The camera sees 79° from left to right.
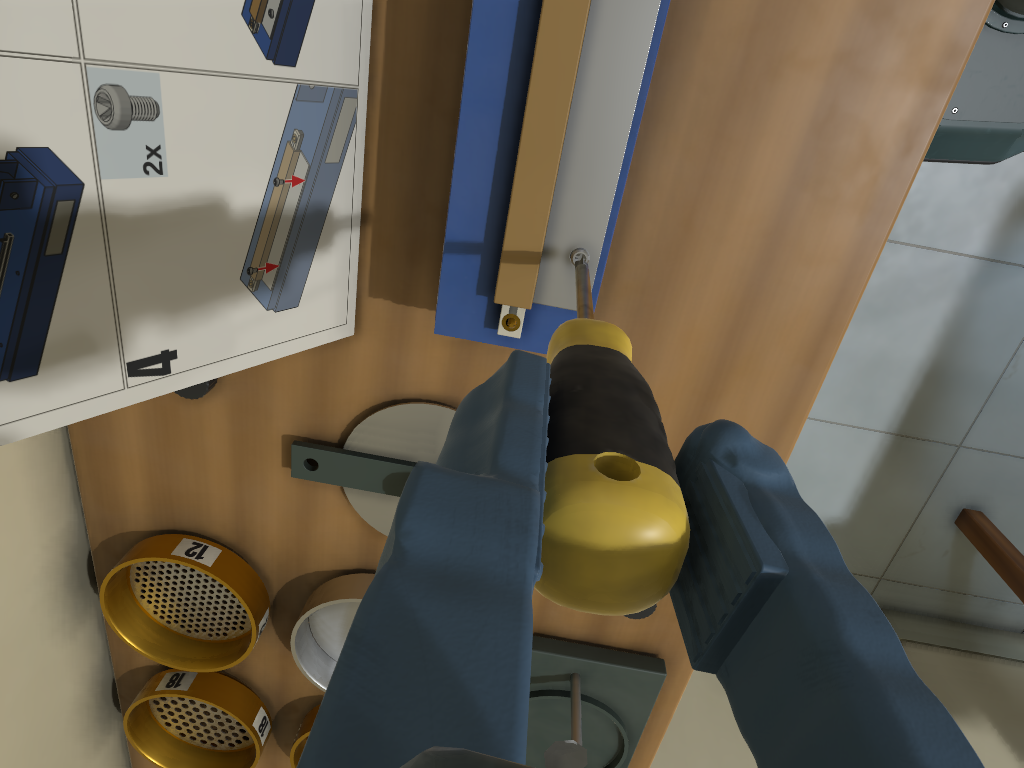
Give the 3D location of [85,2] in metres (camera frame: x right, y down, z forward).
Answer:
(-0.148, -0.132, 0.216)

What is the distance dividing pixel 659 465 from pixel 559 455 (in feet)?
0.064

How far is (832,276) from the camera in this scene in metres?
0.361

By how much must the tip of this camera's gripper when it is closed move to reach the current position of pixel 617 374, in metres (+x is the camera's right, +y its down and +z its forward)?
(0.021, -0.010, 0.003)

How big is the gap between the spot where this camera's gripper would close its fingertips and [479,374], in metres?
0.257

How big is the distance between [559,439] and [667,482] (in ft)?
0.075

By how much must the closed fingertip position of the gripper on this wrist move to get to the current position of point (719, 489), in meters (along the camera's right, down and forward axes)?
(0.036, 0.013, -0.028)

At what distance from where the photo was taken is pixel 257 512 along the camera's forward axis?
473 millimetres

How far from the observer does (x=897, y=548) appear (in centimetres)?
142.4

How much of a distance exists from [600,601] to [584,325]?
0.093m

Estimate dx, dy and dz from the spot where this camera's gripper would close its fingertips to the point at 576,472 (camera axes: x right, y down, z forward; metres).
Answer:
(0.007, 0.008, -0.036)

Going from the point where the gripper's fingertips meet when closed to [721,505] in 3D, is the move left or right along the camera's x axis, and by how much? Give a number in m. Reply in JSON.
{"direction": "right", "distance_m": 0.035}

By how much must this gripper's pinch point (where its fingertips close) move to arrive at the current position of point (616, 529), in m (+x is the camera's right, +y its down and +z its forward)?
(0.013, 0.017, -0.042)

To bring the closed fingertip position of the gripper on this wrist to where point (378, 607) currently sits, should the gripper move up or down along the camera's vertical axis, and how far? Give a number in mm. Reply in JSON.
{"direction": "down", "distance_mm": 16}

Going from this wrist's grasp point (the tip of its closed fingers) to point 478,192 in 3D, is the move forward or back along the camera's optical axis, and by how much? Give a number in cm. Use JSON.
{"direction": "forward", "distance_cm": 14.7}

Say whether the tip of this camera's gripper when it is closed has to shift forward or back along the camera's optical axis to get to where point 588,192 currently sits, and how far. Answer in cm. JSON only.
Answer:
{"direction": "forward", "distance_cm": 14.1}

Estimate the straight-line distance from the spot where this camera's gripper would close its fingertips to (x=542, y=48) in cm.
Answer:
18.1

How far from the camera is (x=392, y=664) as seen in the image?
6.3cm

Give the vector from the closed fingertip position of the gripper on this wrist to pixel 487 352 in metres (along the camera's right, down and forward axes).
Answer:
(-0.021, -0.028, 0.248)

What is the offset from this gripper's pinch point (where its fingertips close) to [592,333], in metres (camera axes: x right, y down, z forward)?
(0.019, -0.023, 0.033)
